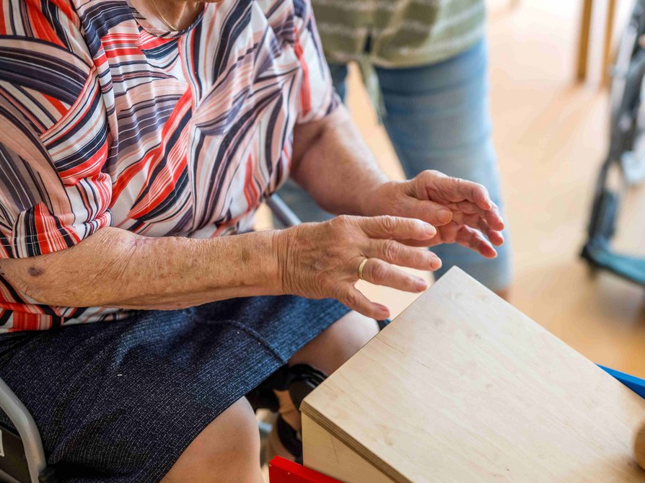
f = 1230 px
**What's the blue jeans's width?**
1.2 feet

